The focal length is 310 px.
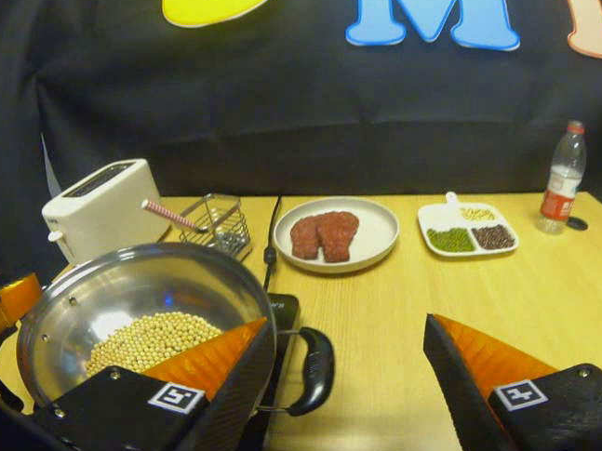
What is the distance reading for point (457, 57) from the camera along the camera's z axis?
41.9 centimetres

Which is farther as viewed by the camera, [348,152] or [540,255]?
[348,152]

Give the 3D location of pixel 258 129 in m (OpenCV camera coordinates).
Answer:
(-0.094, -0.224, 0.589)

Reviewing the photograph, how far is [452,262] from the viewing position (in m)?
0.404

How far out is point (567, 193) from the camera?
35.0 cm

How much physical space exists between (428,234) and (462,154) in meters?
0.230

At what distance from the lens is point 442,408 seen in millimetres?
218

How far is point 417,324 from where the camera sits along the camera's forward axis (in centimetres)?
32.2

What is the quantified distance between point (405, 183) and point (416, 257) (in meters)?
0.229

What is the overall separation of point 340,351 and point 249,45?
2.005ft

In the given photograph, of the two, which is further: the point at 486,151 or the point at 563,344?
the point at 486,151

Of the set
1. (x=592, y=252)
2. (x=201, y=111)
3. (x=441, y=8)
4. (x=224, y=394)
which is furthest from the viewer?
(x=201, y=111)

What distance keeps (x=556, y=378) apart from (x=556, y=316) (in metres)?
0.330

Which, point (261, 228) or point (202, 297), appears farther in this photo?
point (261, 228)

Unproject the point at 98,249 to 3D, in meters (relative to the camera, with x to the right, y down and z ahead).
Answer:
(-0.307, 0.048, 0.371)

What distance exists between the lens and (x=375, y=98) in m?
0.506

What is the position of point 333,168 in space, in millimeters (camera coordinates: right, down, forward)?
(67, -134, 608)

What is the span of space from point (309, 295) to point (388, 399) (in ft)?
0.629

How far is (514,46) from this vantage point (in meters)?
0.365

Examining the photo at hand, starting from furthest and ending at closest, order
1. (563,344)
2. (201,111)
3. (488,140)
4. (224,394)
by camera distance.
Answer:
(201,111)
(488,140)
(563,344)
(224,394)

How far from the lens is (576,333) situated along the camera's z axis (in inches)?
8.99

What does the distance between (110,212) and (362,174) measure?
1.590ft

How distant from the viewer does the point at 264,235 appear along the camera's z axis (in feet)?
1.718
